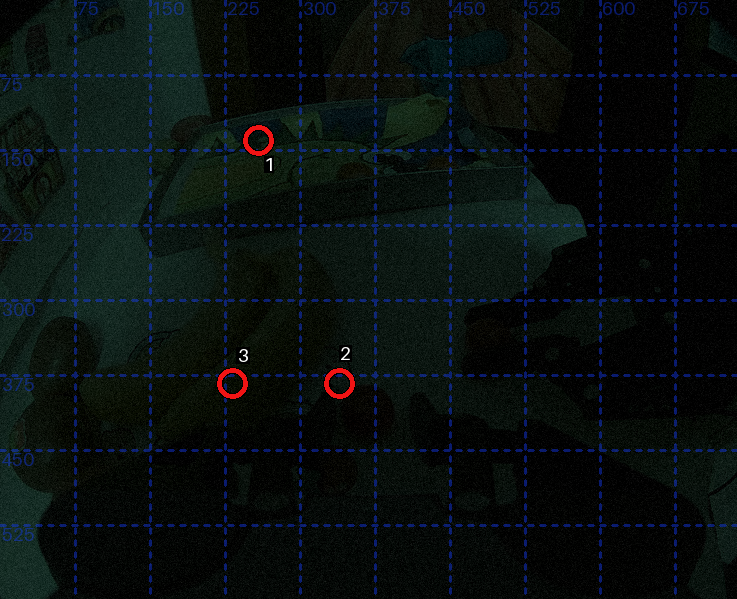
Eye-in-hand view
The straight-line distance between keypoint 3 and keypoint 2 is 6 cm.
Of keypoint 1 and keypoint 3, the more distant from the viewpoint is keypoint 1.
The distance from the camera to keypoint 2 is 18 cm.
